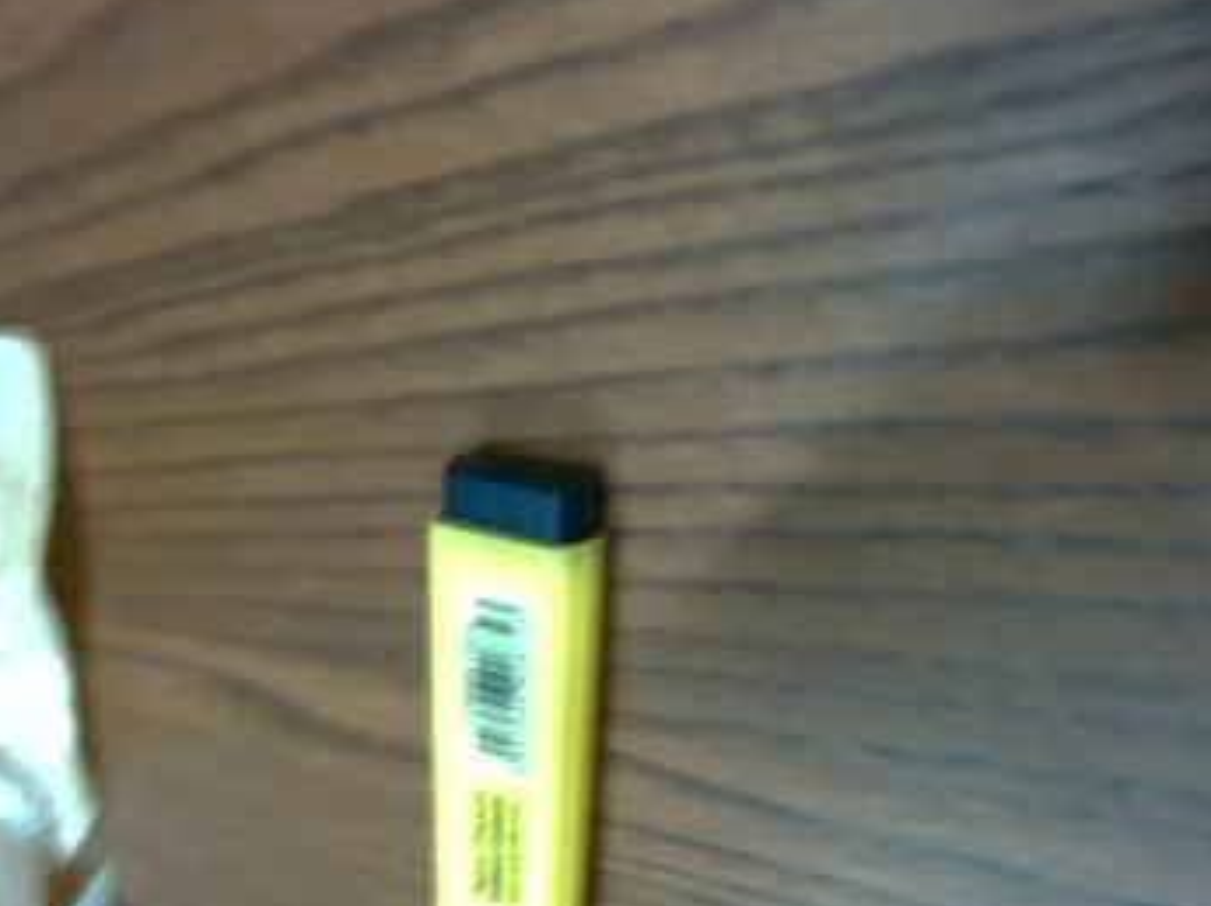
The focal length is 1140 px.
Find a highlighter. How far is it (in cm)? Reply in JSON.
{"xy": [519, 550], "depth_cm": 15.5}
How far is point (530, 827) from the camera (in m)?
0.172
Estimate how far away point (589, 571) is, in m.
0.160
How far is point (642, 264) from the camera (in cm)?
14.6
